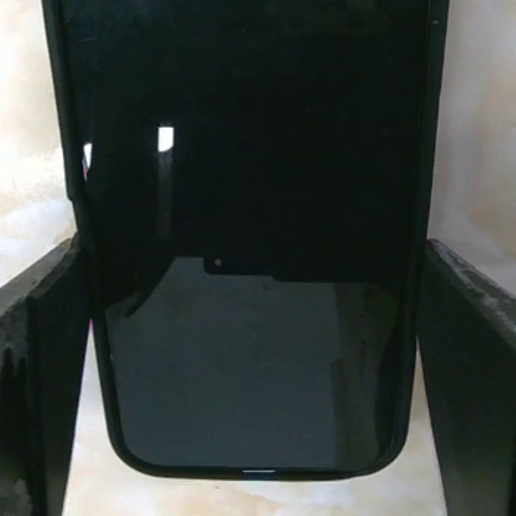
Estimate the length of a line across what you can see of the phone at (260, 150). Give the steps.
True size ~ 7.8 cm
Edge pixels: (65, 150), (433, 150)
Size in pixels = 433 - 65 = 368 px
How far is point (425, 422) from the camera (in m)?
0.173
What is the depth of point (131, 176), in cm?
13.6
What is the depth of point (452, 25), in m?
0.130
